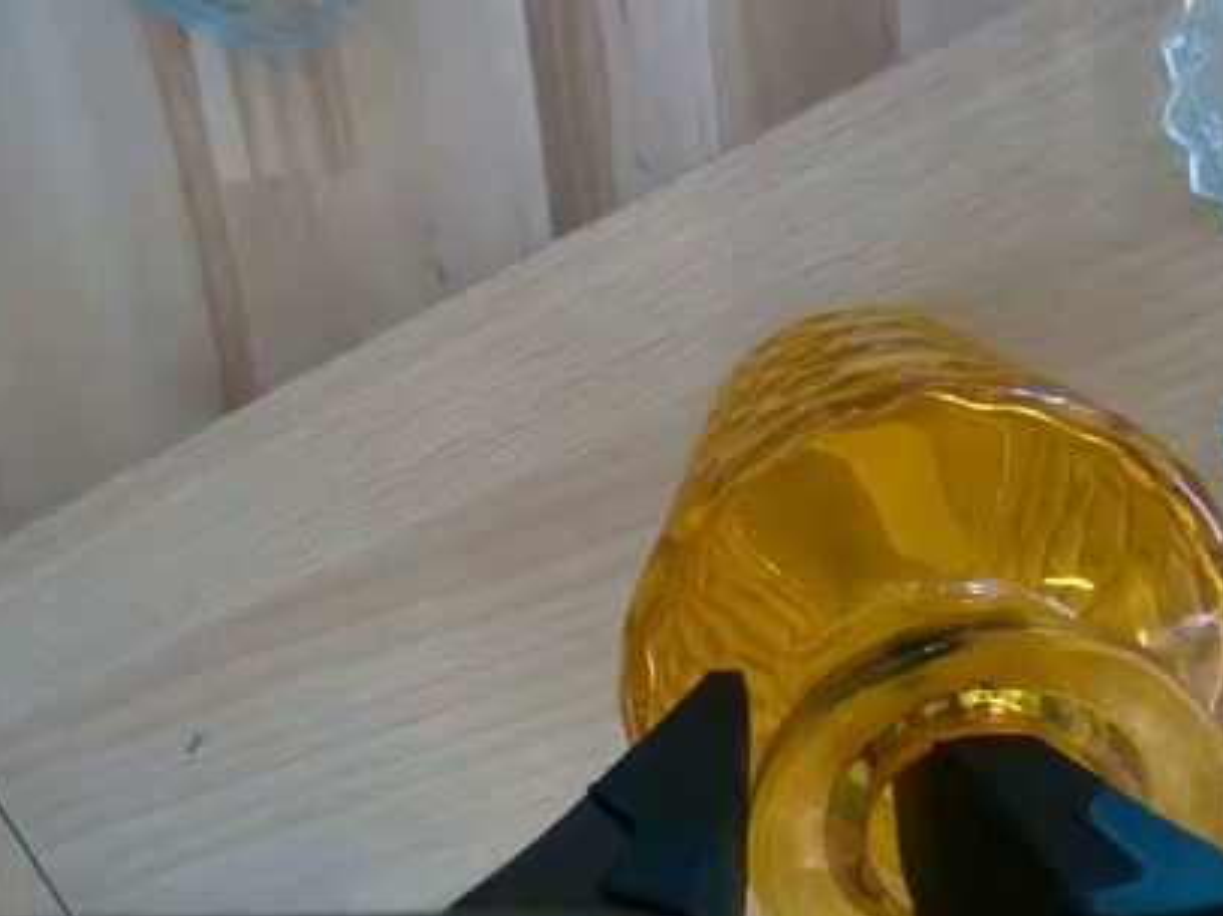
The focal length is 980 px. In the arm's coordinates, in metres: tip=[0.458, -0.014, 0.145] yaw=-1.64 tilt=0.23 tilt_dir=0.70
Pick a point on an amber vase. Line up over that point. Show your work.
Amber vase: at (935, 709)
Where the gripper would land: (821, 707)
Error right in the image ≈ 0.012 m
Error up in the image ≈ 0.007 m
Image right, in the arm's axes = (cos(yaw), sin(yaw)) = (cos(-1.64), sin(-1.64)) = (-0.069, -0.998)
Image up, in the arm's axes = (-sin(yaw), cos(yaw)) = (0.998, -0.069)
Move = error right × image right + error up × image up = 0.012 × (-0.069, -0.998) + 0.007 × (0.998, -0.069) = (0.006, -0.012) m
Goal = tip + move = (0.458, -0.014) + (0.006, -0.012) = (0.464, -0.026) m
Distance to move = √(0.006² + (-0.012)²) = 0.013 m
Lined up already (within 0.02 m)? 0.013 < 0.02, so yes
